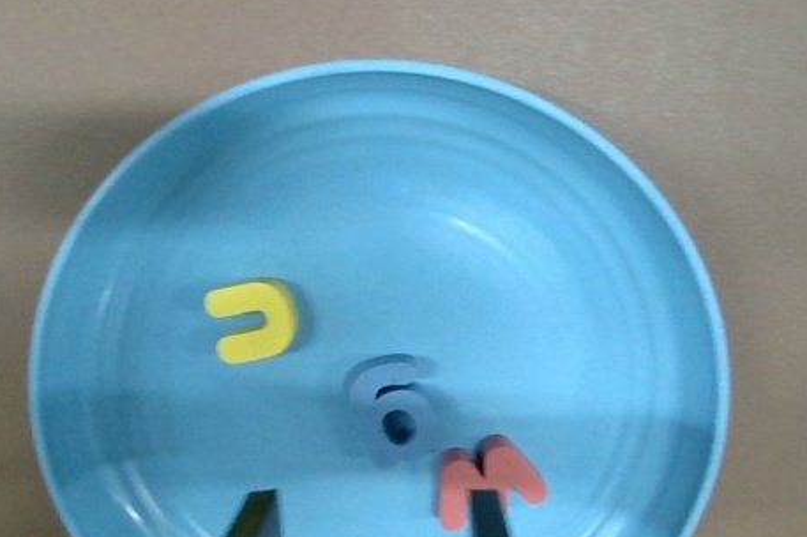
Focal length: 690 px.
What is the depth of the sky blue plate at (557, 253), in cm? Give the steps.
True span ≈ 19.4 cm
Edge pixels: (68, 529), (675, 215)
Apparent span = √((675 − 68)² + (529 − 215)²) = 683 px
Depth = focal length × true span ÷ apparent span = 690 × 19.4 ÷ 683 = 19.6 cm
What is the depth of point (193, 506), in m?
0.222
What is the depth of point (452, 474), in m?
0.213
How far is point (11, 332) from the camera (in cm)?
21.4
